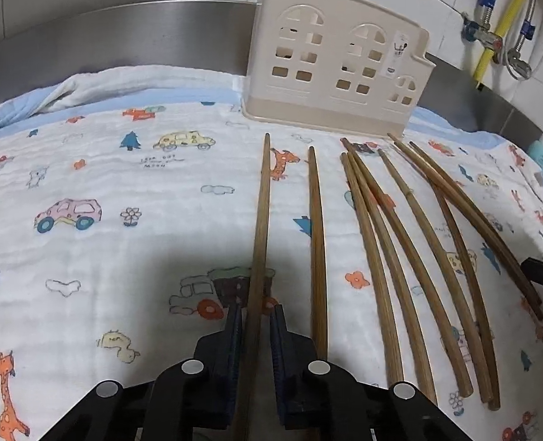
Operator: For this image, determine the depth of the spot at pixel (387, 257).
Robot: I'd say 0.168 meters.
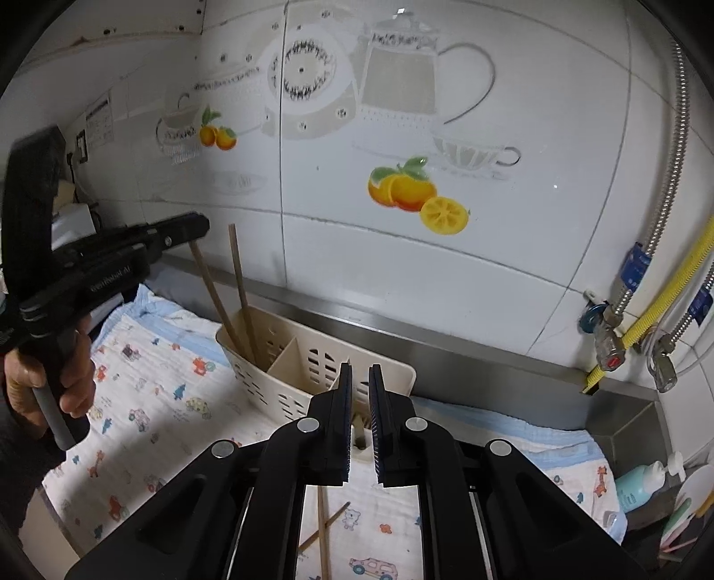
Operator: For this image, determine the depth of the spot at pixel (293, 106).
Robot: I'd say 0.214 meters.
